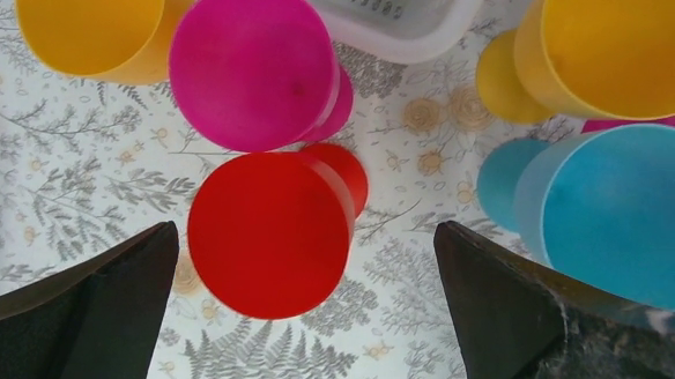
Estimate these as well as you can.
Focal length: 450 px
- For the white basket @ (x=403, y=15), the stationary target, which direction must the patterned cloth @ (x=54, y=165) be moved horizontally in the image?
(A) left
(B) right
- B
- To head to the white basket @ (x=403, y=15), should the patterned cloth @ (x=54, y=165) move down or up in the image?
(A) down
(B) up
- B
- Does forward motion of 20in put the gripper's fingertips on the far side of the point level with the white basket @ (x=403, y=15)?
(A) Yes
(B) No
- A
